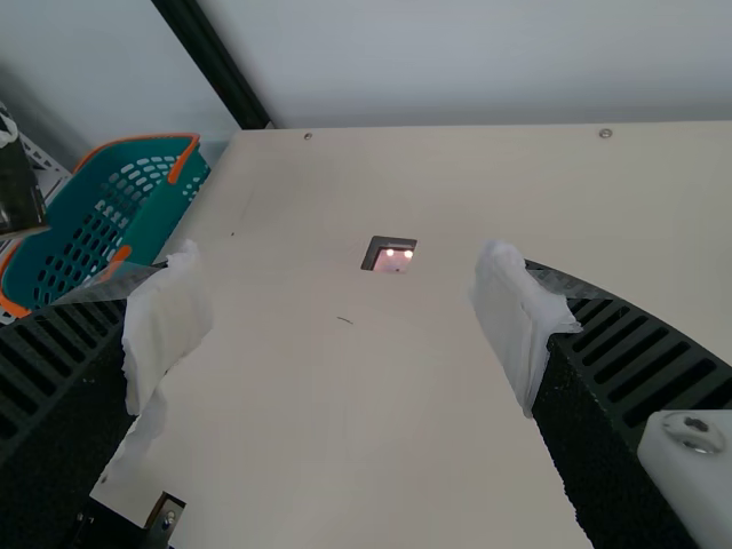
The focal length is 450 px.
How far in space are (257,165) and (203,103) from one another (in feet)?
0.778

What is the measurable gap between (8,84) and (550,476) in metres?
1.377

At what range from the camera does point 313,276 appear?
0.581 metres

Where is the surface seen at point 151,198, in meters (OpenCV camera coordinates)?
(-0.328, -0.115, 0.679)

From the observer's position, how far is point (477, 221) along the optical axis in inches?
21.11

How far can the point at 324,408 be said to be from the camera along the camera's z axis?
0.482 meters

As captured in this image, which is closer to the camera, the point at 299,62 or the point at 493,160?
the point at 493,160

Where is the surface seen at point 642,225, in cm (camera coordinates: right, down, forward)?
(28.5, -5.0, 46.1)

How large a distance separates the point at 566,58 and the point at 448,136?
0.558 ft

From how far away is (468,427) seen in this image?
1.384 feet

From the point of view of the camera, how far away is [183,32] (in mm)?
678

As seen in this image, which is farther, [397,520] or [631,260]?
[631,260]

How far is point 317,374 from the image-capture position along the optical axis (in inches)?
19.91

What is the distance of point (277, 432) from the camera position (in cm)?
48.7

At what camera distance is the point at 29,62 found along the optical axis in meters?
0.955

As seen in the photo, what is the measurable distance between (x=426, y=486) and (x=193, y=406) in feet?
0.976

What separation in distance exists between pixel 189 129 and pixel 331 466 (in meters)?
0.794

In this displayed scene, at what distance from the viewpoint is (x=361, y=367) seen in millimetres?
492

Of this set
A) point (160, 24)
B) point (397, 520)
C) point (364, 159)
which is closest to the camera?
point (397, 520)

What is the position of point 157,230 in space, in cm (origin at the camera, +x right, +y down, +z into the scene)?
(-32.7, -6.8, 69.7)

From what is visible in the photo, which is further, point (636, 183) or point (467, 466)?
point (636, 183)

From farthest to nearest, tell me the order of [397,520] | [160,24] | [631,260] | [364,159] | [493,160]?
[160,24] > [364,159] > [493,160] > [631,260] > [397,520]

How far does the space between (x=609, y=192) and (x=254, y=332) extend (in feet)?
1.467
